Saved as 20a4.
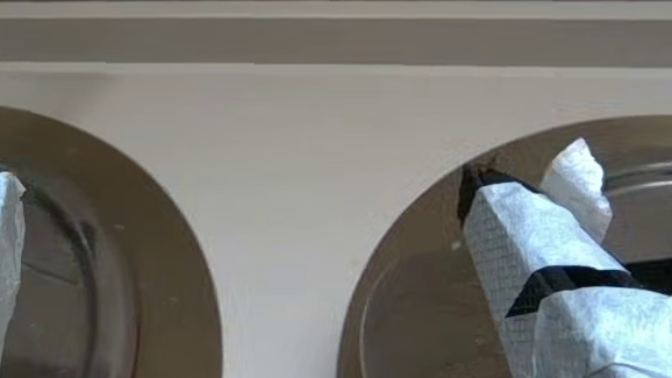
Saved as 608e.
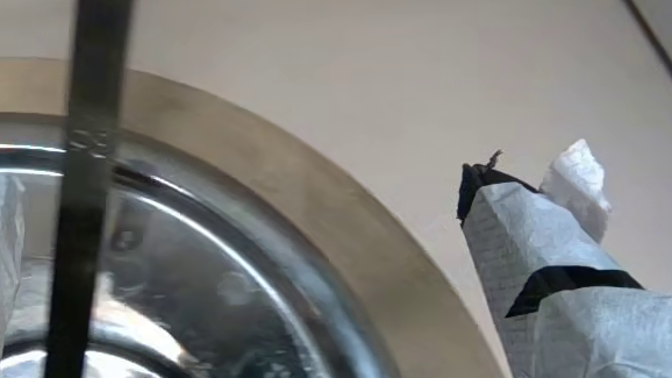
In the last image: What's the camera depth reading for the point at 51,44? about 25.9 centimetres
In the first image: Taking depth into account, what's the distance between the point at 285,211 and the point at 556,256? about 24.1 centimetres
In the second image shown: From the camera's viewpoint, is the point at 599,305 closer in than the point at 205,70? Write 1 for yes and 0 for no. 1
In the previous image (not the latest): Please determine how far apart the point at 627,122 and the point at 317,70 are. about 14.8 centimetres
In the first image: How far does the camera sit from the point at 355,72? about 40.9 centimetres
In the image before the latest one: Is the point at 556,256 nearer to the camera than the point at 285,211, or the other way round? the point at 556,256
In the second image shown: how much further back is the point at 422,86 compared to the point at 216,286 about 7.0 centimetres
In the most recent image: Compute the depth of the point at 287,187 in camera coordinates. about 23.9 centimetres
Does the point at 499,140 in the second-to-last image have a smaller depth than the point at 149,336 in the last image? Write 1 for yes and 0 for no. 0
